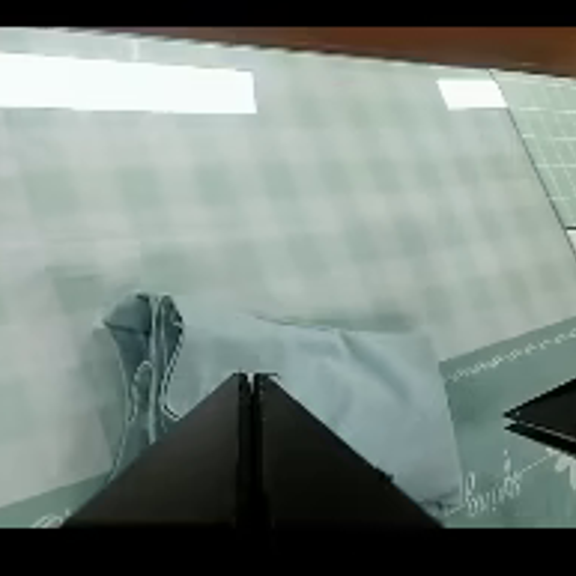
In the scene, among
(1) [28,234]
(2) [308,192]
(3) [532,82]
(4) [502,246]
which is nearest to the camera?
(1) [28,234]

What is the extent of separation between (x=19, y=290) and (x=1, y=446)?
4.21 inches

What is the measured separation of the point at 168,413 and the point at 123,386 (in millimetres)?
38

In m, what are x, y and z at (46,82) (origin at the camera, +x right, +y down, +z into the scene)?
(-0.192, -0.164, 0.563)

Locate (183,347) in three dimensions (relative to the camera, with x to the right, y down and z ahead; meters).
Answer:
(-0.079, 0.045, 0.542)

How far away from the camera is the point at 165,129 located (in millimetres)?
617

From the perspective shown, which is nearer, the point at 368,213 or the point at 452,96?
the point at 368,213

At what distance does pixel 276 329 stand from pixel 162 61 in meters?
0.27

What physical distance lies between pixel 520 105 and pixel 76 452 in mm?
810

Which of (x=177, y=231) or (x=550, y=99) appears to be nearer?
(x=177, y=231)

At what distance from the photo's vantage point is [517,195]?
92.2 centimetres

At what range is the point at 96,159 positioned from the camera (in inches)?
22.19

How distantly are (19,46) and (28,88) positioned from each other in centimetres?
3.8

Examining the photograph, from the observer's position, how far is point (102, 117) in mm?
583

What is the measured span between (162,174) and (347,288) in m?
0.20

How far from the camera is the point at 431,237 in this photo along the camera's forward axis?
782 mm

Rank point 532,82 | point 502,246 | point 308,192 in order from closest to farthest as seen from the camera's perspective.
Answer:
point 308,192 < point 502,246 < point 532,82

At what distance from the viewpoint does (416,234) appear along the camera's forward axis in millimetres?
769

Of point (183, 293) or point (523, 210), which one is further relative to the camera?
point (523, 210)

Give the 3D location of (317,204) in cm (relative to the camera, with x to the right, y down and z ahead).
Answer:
(2.9, -8.1, 69.6)

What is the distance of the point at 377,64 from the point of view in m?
0.85

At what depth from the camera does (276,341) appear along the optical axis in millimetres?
602

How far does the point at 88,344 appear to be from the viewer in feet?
1.65
